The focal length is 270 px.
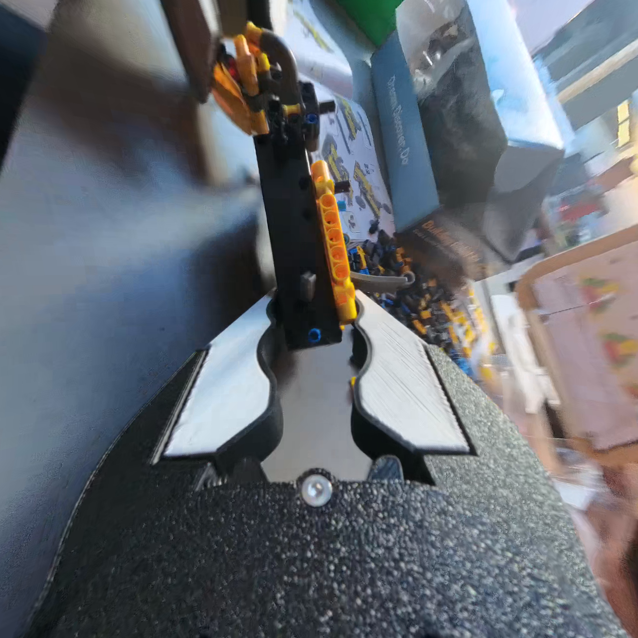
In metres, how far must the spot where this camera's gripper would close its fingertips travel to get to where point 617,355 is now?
0.501

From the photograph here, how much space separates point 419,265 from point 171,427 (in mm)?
315

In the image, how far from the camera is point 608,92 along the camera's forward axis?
4707mm

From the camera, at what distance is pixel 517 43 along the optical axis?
0.863 ft

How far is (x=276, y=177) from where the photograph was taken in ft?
0.397

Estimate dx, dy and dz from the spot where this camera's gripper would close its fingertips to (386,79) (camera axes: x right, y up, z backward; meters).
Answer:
(0.095, 0.321, -0.222)

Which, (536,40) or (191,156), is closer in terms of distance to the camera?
(191,156)

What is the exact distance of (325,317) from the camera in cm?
11.7

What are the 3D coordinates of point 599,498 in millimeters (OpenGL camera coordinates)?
(290, -185, -277)

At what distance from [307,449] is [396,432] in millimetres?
113

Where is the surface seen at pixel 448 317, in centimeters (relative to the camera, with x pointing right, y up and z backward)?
(16.7, 0.2, -34.4)

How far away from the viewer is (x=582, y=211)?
5.463ft

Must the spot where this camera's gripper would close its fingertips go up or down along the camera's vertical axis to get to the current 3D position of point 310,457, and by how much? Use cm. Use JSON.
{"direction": "down", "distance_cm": 9.9}

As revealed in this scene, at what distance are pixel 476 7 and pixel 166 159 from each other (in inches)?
13.80

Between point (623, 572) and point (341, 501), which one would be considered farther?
point (623, 572)

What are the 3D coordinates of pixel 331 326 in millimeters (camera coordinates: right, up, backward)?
(5, -3, -117)

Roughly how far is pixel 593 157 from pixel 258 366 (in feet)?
16.371

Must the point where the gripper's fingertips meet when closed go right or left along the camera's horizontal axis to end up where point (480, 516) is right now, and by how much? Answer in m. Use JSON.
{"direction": "right", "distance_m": 0.030}

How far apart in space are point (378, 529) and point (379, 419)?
1.03 inches

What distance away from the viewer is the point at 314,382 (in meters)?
0.181

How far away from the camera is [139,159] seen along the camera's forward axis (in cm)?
14.4

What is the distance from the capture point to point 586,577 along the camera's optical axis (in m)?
0.044

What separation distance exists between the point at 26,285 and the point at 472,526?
157 mm

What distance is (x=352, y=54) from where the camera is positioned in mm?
383

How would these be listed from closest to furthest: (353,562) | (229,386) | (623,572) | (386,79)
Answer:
(353,562) → (229,386) → (386,79) → (623,572)

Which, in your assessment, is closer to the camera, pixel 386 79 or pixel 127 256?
pixel 127 256

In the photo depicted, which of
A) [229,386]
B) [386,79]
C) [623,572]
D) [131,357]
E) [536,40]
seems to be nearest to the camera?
[229,386]
